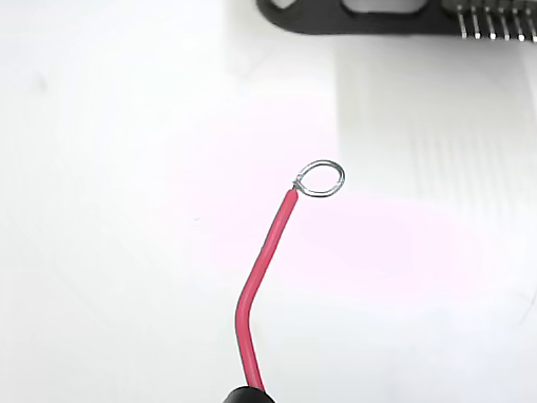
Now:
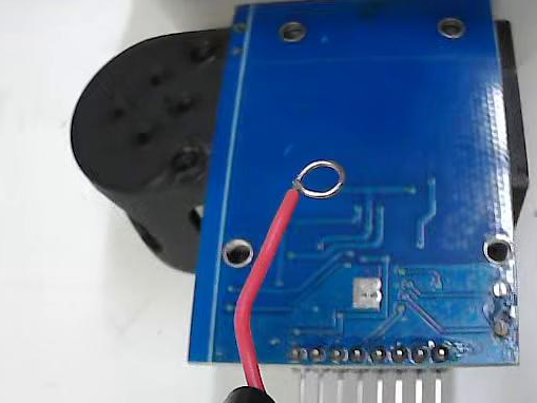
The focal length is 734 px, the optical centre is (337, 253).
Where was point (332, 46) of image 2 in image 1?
out of view
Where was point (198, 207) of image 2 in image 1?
out of view
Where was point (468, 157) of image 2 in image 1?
out of view
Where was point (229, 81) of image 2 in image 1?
out of view
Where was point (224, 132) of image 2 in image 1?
out of view
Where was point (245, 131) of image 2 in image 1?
out of view
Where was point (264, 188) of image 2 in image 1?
out of view
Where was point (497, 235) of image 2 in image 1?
out of view
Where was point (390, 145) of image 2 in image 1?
out of view
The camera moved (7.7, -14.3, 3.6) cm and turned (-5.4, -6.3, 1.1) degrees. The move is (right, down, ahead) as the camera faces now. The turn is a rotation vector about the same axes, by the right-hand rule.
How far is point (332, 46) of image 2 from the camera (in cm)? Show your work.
Match in image 1: out of view, so can't triangulate
Depth ≈ 22.6 cm
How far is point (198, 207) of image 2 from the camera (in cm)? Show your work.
Match in image 1: out of view, so can't triangulate
Depth ≈ 23.8 cm
